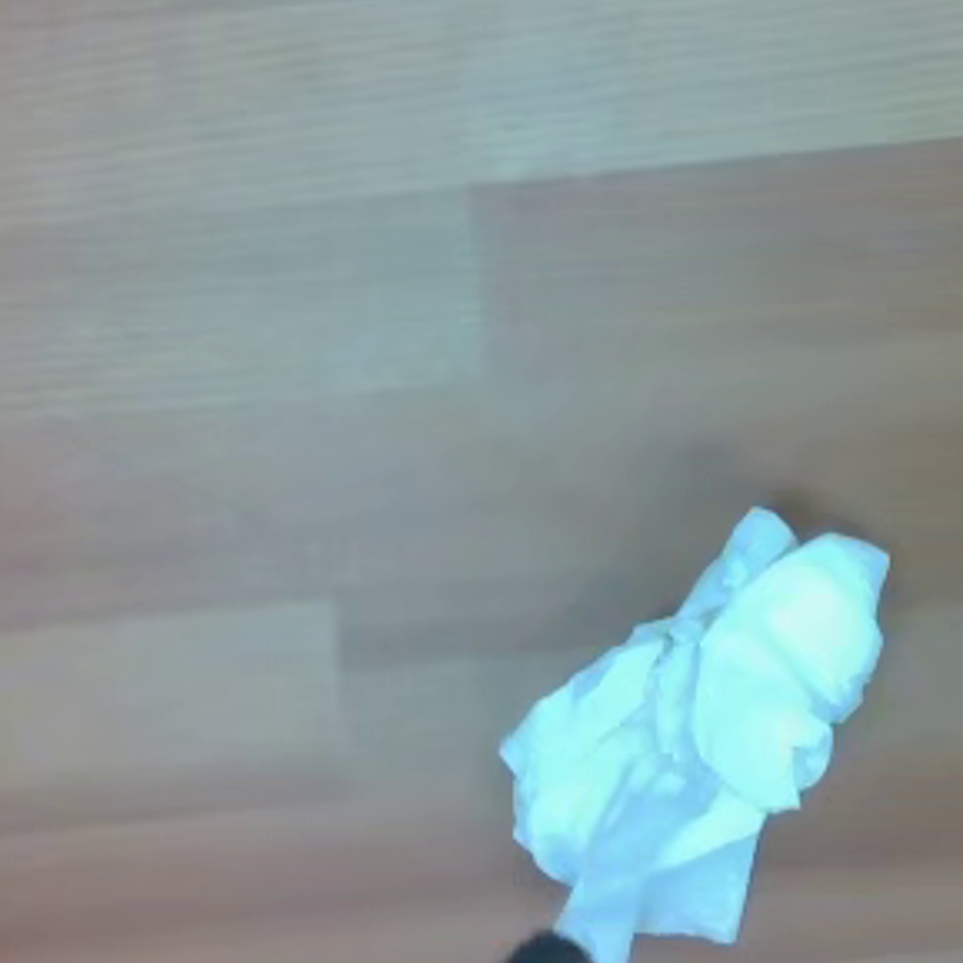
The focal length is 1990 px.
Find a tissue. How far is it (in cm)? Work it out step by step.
Pixel: (701, 748)
Opposite edges: (562, 885), (882, 598)
Apparent span = √((882 − 562)² + (885 − 598)²) = 430 px
Physical span ≈ 8.1 cm
Distance = focal length × physical span / apparent span = 1990 × 8.1 / 430 = 37.5 cm
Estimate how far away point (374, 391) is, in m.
0.394
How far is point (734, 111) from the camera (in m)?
0.392
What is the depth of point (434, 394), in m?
0.394
